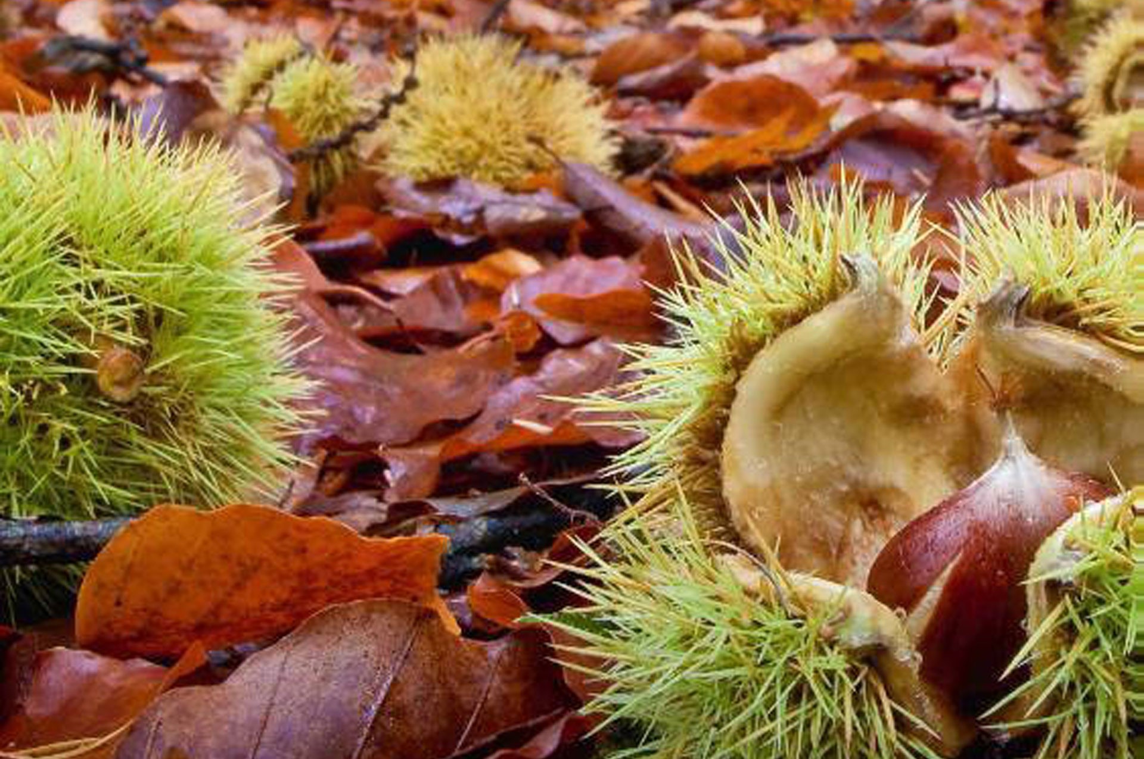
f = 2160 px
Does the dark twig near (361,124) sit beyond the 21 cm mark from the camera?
Yes
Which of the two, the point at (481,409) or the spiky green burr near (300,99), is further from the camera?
spiky green burr near (300,99)
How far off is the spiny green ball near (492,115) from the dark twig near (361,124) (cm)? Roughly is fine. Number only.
3
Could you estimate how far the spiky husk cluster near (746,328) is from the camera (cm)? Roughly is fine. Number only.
29
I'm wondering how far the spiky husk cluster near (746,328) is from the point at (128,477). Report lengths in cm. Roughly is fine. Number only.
10
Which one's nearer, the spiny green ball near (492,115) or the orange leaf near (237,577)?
orange leaf
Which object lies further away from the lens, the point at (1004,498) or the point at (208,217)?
point at (208,217)
